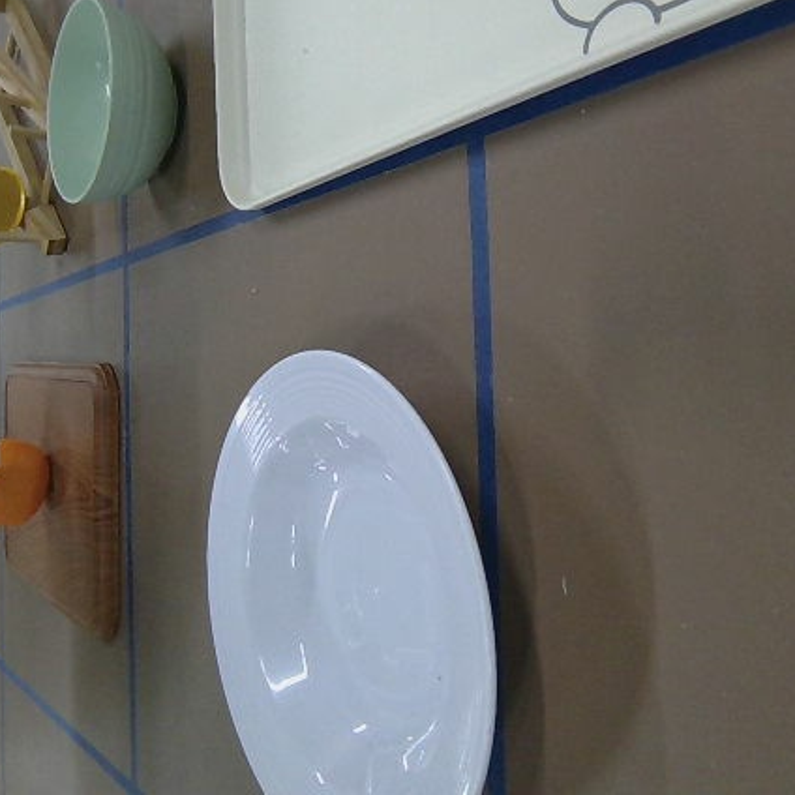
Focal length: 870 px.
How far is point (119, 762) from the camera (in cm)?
68.0
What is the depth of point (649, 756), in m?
0.283
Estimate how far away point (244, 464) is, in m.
0.436
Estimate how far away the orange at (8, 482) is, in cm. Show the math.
Actual size ≈ 7.5 cm
Edges: (0, 526), (17, 441)
Size in the image = sqrt((17 - 0)^2 + (526 - 441)^2) = 87 px
Distance from the camera = focal length * actual size / size in the image = 870 * 7.5 / 87 = 75.0 cm
